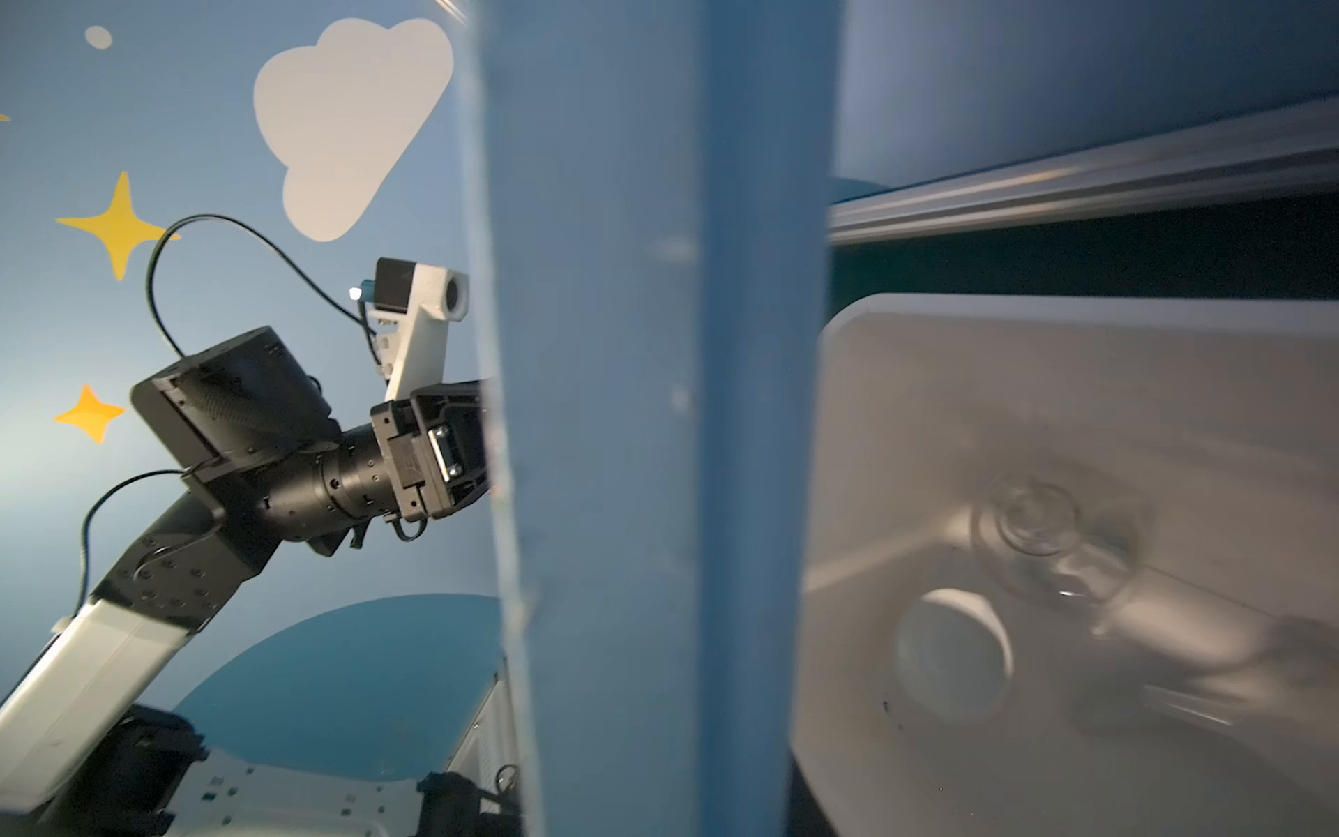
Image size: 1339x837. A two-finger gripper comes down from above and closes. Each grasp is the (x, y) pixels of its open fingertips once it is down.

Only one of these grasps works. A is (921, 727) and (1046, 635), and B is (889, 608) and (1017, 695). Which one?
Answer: A

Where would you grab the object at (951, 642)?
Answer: [[927, 731], [985, 579]]

